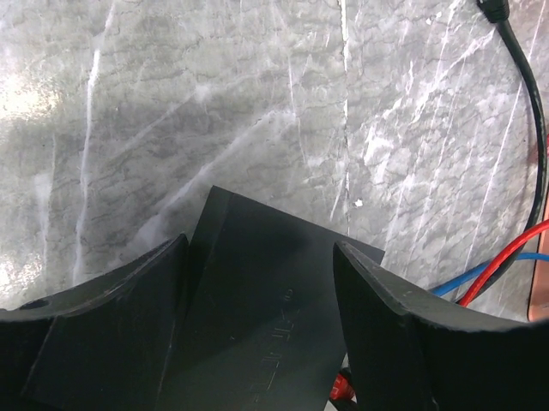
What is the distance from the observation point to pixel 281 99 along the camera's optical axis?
6.52 inches

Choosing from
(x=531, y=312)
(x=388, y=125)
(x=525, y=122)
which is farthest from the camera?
(x=531, y=312)

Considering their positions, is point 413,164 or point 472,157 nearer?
point 413,164

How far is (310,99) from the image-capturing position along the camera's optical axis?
6.85 inches

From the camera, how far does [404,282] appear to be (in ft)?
0.313

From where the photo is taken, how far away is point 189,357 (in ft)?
0.443

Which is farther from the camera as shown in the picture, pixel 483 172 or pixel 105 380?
pixel 483 172

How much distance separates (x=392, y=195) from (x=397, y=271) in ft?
0.184

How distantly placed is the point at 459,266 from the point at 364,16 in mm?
207

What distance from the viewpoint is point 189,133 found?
0.480ft

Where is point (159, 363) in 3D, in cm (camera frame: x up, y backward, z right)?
(-5.4, -11.5, -3.9)

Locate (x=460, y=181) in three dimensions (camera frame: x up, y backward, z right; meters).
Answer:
(0.020, -0.254, 0.142)

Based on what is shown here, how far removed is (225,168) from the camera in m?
0.157

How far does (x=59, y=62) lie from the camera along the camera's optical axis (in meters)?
0.119

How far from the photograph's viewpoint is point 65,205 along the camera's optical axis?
128 mm

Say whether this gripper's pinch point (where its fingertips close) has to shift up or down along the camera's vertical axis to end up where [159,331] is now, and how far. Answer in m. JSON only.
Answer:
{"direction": "down", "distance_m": 0.025}

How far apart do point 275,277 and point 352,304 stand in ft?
0.154

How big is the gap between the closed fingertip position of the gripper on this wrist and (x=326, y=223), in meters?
0.059

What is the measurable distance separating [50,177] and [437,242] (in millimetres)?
248

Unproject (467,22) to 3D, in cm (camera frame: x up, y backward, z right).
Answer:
(12.6, -22.5, 13.2)

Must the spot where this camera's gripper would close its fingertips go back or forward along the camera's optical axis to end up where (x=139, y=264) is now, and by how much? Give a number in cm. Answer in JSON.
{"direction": "back", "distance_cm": 4.0}

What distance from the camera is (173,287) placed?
12.9 cm

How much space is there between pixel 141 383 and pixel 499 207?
1.011 ft

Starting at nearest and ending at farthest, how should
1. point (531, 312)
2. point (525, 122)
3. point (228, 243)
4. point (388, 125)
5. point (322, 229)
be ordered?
point (228, 243) → point (322, 229) → point (388, 125) → point (525, 122) → point (531, 312)

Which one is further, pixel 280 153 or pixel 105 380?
pixel 280 153

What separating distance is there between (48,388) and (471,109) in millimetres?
282

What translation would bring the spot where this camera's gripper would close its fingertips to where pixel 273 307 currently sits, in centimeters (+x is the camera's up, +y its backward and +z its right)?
(-2.8, -0.3, 0.6)
